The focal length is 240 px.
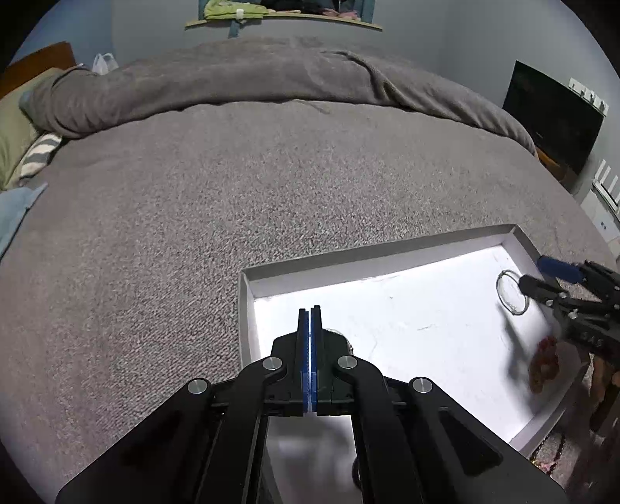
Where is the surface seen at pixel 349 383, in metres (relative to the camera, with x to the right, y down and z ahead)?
(0.013, 0.042, 0.068)

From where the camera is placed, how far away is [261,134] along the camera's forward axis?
349 millimetres

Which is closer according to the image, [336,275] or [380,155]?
[336,275]

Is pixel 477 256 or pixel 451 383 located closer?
pixel 451 383

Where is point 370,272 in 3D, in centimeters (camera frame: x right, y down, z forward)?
(4.8, 1.6, 18.5)

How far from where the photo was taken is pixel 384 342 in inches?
6.19

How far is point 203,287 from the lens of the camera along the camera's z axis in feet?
0.579

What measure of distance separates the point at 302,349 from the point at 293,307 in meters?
0.089

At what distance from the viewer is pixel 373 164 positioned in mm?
307

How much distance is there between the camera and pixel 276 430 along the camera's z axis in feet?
0.379

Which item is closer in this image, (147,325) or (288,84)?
(147,325)

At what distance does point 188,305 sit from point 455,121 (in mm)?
746

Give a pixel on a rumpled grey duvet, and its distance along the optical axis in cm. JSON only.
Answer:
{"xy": [232, 84], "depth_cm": 43.5}

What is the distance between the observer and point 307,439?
0.113 metres

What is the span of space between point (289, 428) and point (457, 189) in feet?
1.139

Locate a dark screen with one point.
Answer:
(552,116)

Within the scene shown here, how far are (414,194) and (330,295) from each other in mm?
180

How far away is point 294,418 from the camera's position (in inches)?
4.82

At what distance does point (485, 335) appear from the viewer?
156mm

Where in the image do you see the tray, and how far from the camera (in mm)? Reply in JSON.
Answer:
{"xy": [350, 268], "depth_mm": 177}

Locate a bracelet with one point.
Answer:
[343, 335]
